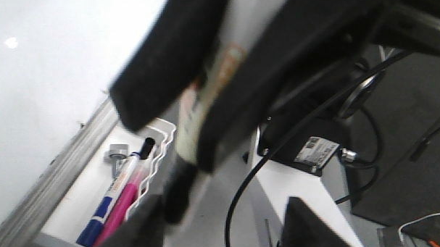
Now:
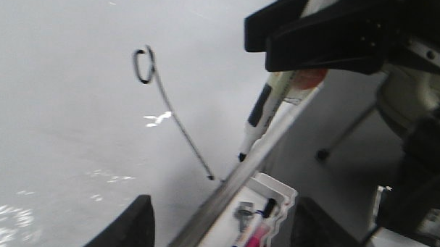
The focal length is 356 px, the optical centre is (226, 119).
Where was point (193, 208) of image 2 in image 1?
[41, 167]
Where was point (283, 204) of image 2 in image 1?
[163, 142]
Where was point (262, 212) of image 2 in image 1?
[139, 154]
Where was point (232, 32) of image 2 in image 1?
out of view
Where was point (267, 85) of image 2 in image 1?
moved
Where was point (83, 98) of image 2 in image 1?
out of view
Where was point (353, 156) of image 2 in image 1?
hidden
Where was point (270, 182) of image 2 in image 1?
hidden
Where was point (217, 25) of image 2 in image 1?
out of view
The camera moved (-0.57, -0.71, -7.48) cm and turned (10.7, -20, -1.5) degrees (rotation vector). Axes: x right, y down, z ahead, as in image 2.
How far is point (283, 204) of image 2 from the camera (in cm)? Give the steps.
In image 1: (163, 142)
Lens distortion: small
With the camera's turn undone = (163, 142) rotated by (-10.7, 20, 1.5) degrees = (287, 211)
Disparity in y = 211 - 204 = 7 px, too small to triangulate
Estimated depth ≈ 57.8 cm
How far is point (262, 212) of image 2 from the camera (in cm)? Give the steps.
In image 1: (139, 154)
Lens distortion: small
With the camera's turn undone = (139, 154) rotated by (-10.7, 20, 1.5) degrees = (263, 221)
Disparity in y = 221 - 212 = 9 px, too small to triangulate
Estimated depth ≈ 55.0 cm
